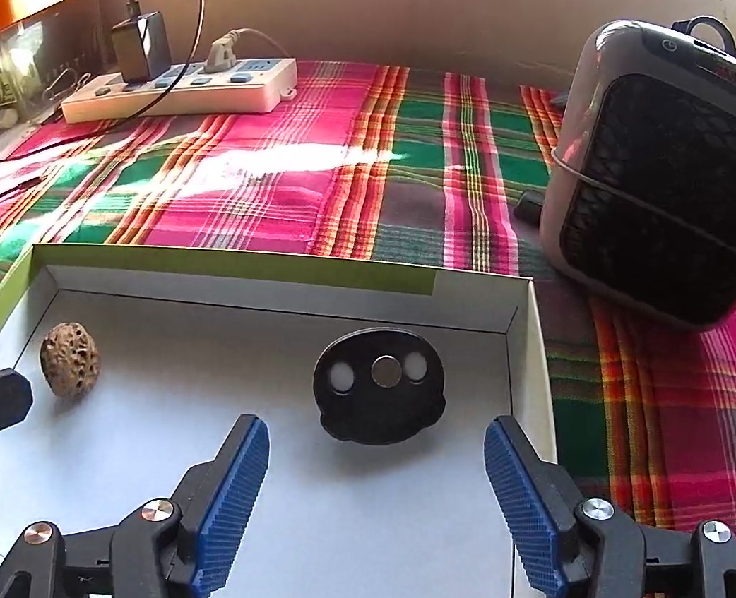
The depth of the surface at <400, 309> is 178 mm.
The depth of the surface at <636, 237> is 161 mm.
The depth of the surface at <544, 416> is 124 mm.
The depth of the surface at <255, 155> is 279 mm.
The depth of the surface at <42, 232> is 235 mm.
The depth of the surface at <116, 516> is 127 mm.
